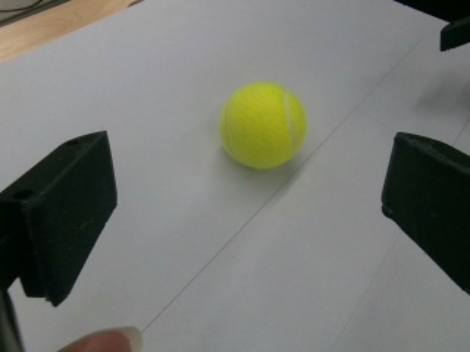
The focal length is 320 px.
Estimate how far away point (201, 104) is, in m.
0.307
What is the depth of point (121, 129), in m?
0.282
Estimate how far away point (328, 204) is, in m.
0.254
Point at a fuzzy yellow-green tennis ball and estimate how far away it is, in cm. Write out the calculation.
Position in the image: (262, 123)
Endpoints: (219, 125), (304, 125)
Size in pixels = 304 - 219 = 85 px
True size: about 6.3 cm
Distance = focal length * true size / size in pixels = 320 * 6.3 / 85 = 23.7 cm
